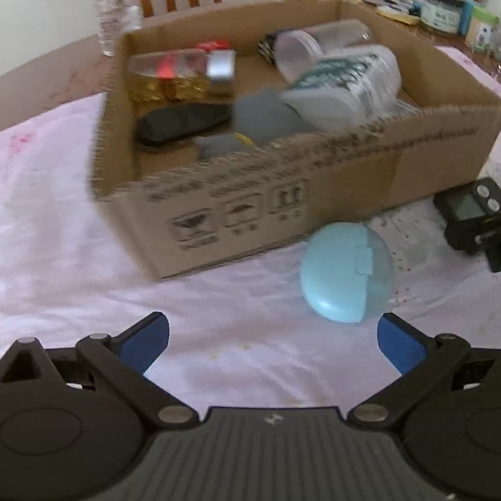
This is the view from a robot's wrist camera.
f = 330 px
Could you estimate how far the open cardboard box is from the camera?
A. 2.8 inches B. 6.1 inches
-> B. 6.1 inches
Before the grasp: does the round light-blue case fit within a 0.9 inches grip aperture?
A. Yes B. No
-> B. No
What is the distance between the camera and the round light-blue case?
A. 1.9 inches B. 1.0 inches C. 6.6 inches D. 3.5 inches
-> C. 6.6 inches
